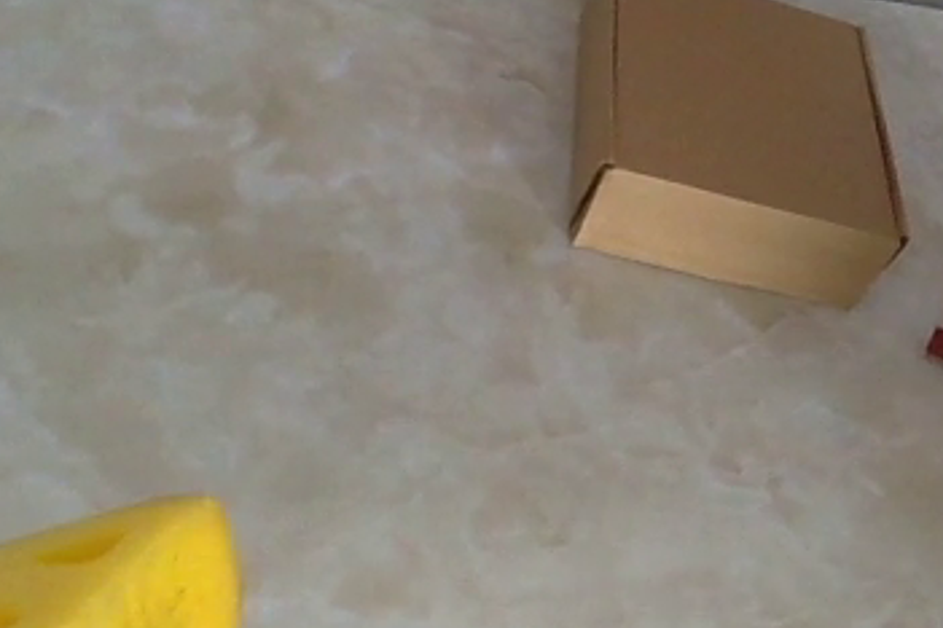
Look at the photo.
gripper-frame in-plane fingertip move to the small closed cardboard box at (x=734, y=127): Right: 5.0 centimetres; down: 12.9 centimetres
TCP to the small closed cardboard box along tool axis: 39.1 centimetres
